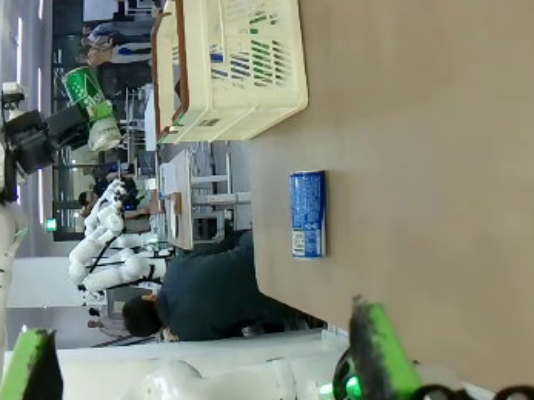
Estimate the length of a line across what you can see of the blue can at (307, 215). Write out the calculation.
Actual size ≈ 13.5 cm
Endpoints: (307, 171), (307, 259)
Size in pixels = 259 - 171 = 88 px
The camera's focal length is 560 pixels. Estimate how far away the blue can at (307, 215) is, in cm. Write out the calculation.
Depth = focal length * actual size / size in pixels = 560 * 13.5 / 88 = 85.9 cm
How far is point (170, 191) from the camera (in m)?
3.340
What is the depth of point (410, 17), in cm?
56.7
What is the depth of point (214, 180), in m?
4.080
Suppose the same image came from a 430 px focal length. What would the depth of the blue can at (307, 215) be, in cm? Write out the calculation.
Depth = focal length * actual size / size in pixels = 430 * 13.5 / 88 = 66.0 cm
